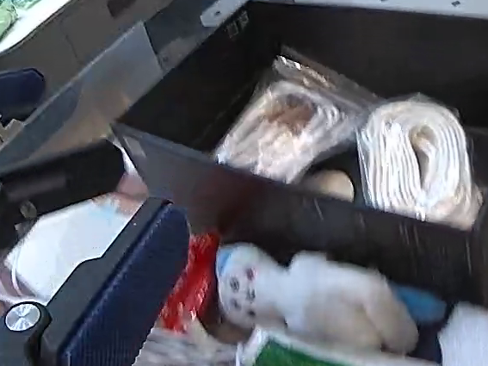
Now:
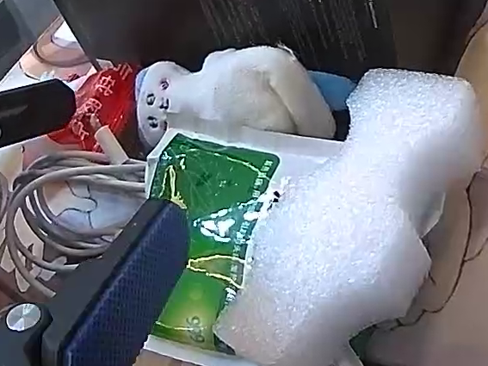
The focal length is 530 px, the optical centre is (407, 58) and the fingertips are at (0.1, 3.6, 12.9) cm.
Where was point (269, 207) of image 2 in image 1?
out of view
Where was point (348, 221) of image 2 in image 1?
out of view
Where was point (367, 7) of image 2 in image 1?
[463, 254]
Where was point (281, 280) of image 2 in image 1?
out of view
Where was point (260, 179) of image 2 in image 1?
out of view
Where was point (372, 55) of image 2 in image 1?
[462, 290]
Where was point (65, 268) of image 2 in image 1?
out of view
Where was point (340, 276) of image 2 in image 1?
out of view
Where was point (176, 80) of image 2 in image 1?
[262, 272]
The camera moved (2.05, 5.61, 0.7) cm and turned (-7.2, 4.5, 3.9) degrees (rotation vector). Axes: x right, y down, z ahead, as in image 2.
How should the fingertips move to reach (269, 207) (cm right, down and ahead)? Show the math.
Match in image 1: out of view, so can't triangulate
Estimated depth ≈ 14.4 cm
Right of the camera ≈ -3.9 cm
Down from the camera ≈ 4.3 cm
Offset = (right, down, depth) − fingertips = (-3.9, 4.3, 14.4) − (0.1, 3.6, 12.9) = (-4.0, 0.7, 1.5) cm
Between the fingers? maybe
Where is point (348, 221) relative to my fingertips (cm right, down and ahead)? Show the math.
Match in image 1: out of view, so can't triangulate
Estimated depth ≈ 12.0 cm
Right of the camera = (x − centre x) × depth ÷ focal length = (348 − 407) × 12.0 ÷ 530 = -1.3 cm
Down from the camera = (y − centre y) × depth ÷ focal length = (221 − 58) × 12.0 ÷ 530 = 3.7 cm
Offset = (right, down, depth) − fingertips = (-1.3, 3.7, 12.0) − (0.1, 3.6, 12.9) = (-1.4, 0.1, -0.9) cm
Between the fingers? yes
